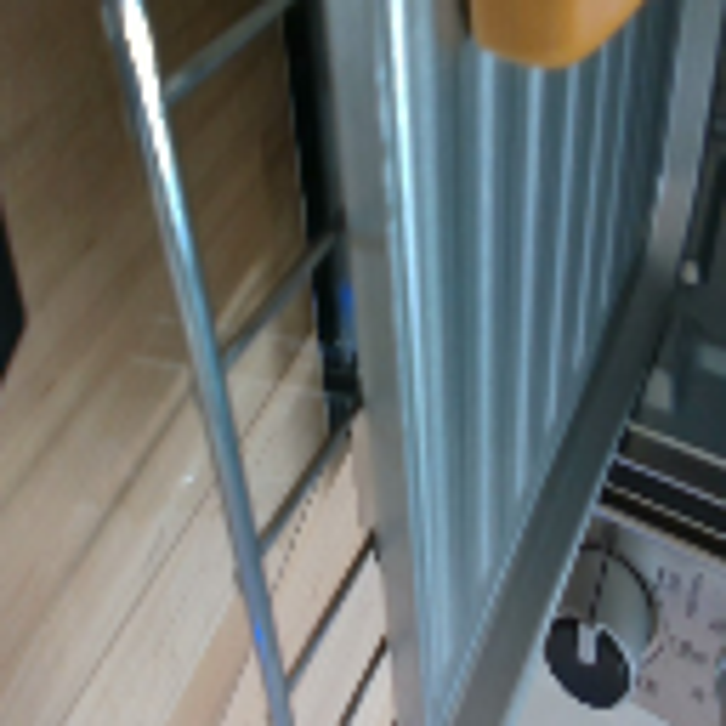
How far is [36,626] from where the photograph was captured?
177mm

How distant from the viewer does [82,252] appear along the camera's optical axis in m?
0.170

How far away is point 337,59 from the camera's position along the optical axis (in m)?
0.088

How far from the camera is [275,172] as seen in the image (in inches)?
9.25

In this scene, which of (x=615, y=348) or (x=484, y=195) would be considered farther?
(x=615, y=348)

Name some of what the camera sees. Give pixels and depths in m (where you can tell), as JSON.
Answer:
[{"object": "oven knob", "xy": [598, 655], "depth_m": 0.242}, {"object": "ribbed oven pan", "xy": [524, 343], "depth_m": 0.165}, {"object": "bread", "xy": [553, 25]}, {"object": "wire rack", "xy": [212, 371]}]

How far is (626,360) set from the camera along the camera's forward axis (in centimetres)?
24.3

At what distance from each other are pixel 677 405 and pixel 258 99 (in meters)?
0.163

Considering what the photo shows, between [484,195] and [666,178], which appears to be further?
[666,178]

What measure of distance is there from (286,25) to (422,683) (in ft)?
0.522

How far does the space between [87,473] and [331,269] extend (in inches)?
4.39

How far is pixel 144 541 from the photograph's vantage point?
0.208m

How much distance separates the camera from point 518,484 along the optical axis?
0.612 ft

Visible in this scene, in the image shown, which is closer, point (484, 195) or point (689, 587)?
point (484, 195)

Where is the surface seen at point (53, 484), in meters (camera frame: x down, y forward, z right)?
(0.023, 0.174, -0.076)

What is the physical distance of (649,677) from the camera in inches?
10.21

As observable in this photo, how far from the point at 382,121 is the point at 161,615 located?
169 mm

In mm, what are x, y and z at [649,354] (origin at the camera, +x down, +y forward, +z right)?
(-2, 248, 100)
